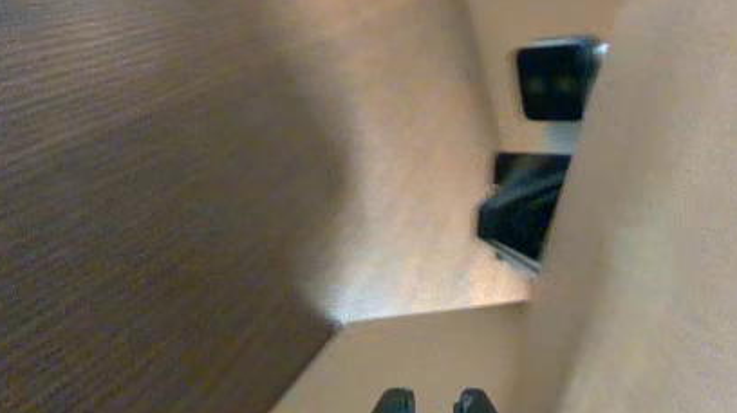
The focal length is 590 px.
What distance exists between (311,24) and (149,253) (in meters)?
0.17

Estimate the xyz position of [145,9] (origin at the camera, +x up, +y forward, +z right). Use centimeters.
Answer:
(6.7, 20.8, -7.4)

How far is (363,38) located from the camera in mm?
386

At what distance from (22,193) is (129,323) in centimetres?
4.7

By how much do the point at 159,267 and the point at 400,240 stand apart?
21.3 centimetres

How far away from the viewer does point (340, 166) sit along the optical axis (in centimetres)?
32.6

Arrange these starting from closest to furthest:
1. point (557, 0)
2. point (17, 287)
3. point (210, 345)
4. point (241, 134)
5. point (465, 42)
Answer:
point (17, 287)
point (210, 345)
point (241, 134)
point (465, 42)
point (557, 0)

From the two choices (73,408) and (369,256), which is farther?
(369,256)

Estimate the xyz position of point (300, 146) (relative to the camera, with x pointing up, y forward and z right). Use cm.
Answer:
(2.9, 29.0, -3.2)

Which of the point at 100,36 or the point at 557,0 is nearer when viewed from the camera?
the point at 100,36

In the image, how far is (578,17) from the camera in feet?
2.62

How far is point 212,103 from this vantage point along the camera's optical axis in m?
0.23

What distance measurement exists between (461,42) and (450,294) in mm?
321

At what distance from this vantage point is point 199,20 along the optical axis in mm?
234

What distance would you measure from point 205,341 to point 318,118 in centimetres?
14.2

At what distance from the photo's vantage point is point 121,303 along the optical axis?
7.09 inches

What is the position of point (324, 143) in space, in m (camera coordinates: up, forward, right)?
(0.033, 0.312, -0.022)

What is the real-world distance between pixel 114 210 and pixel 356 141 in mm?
186

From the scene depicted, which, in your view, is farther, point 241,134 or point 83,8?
point 241,134

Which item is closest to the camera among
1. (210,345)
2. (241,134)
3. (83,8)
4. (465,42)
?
(83,8)

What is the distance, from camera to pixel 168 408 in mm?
189

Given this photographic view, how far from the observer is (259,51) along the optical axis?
0.883 ft

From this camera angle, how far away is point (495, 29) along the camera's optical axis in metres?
0.85
